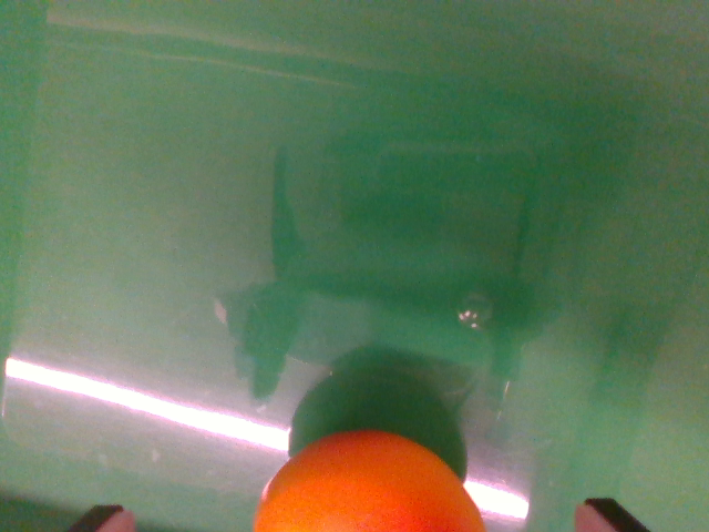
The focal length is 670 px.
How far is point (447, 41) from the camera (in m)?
0.174
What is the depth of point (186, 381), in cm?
19.3
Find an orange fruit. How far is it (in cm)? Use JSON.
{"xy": [362, 481], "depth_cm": 15.6}
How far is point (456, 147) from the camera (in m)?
0.178
